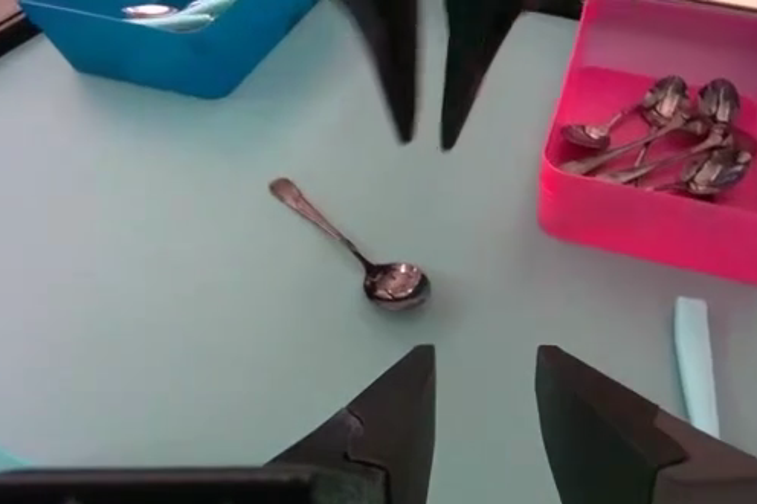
How far to the side of the end effector does the pink tray at (695,138) lie? Give it in centimeters. Use a full sentence.
For the fingers to line up with the pink tray at (695,138), the hand should shift 20.5 centimetres right.
What is the up/down distance the TCP must travel in the tool frame to align with the pink tray at (695,138)? Give it in centimeters. Use a full sentence.
On the wrist cam picture, the pink tray at (695,138) is away from where the fingers aim, vertically, by 2.6 centimetres up.
Would moving the gripper 20 centimetres in its pointing direction leave it still before the pink tray at (695,138)?
yep
